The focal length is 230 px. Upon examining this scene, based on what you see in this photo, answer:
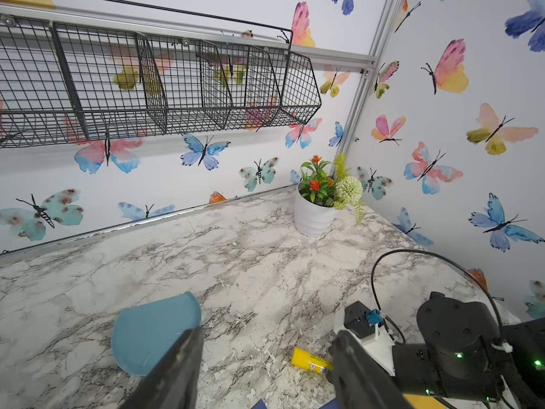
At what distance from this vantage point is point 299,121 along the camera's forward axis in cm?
59.3

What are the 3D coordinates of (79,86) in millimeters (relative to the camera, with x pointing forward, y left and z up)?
(393, 339, 194)

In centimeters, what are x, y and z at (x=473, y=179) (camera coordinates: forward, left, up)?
(65.3, -55.3, 6.4)

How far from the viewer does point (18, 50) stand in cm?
32.9

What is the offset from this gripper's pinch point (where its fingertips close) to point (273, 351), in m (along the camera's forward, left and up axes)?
(0.315, -0.004, -0.196)

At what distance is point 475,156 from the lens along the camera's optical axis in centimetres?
64.0

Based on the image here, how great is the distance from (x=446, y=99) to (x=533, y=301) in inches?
21.44

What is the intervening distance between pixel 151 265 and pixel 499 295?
93.3 cm

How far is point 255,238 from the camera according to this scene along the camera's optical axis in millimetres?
614

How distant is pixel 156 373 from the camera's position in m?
0.066

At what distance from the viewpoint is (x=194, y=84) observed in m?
0.502

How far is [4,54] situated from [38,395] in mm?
461

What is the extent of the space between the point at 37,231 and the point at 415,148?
103.5cm

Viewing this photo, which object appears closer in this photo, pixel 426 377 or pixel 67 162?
pixel 426 377

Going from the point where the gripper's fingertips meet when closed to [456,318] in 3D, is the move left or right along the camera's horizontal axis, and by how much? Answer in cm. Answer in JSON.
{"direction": "right", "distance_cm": 19.7}

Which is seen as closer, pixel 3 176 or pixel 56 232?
pixel 3 176

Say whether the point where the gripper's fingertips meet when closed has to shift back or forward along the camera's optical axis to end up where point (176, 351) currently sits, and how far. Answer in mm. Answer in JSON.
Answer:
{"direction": "back", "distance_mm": 20}

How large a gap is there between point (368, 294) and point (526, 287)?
0.446 meters

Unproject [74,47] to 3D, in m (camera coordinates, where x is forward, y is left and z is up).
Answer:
(0.364, 0.322, 0.239)

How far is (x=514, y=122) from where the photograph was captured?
1.854ft

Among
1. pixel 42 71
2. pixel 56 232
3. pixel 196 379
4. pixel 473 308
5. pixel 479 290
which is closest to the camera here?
pixel 196 379

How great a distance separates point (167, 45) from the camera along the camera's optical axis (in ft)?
1.424

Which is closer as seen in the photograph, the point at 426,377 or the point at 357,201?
the point at 426,377

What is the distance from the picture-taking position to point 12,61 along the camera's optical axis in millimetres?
330

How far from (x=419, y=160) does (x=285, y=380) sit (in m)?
0.713

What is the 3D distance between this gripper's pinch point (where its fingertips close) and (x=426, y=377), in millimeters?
284

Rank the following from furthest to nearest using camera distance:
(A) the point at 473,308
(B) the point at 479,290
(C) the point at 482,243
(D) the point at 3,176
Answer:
(C) the point at 482,243 > (B) the point at 479,290 > (D) the point at 3,176 > (A) the point at 473,308
